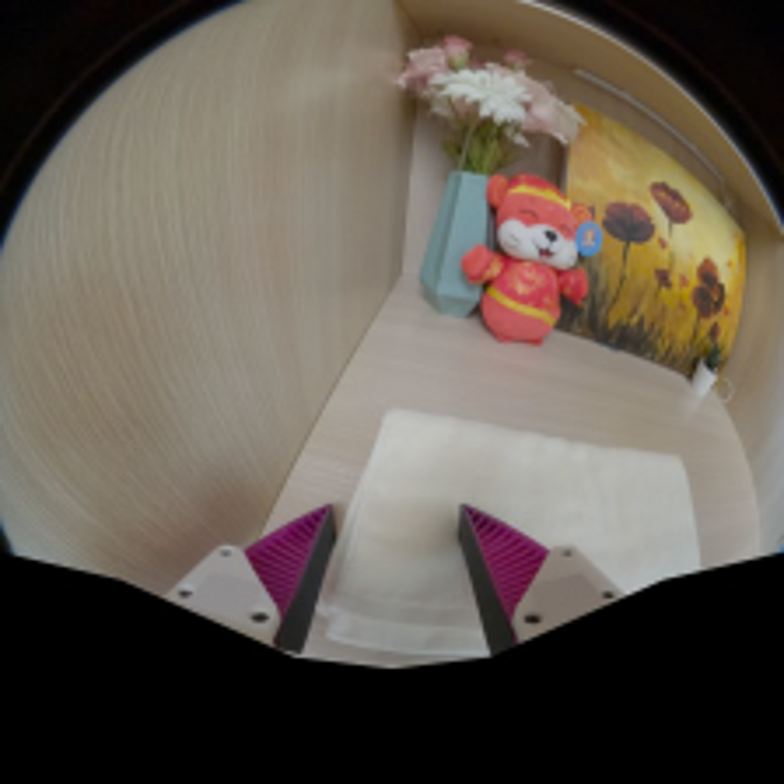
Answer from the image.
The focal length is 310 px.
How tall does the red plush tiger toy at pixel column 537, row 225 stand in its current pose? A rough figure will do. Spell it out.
twenty centimetres
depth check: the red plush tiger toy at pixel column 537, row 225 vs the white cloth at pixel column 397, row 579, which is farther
the red plush tiger toy
